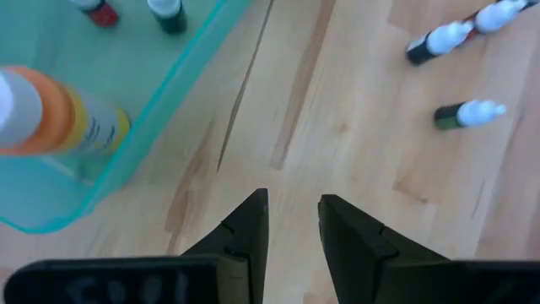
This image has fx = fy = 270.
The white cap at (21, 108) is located 0.102 m from the end effector's fingertips.
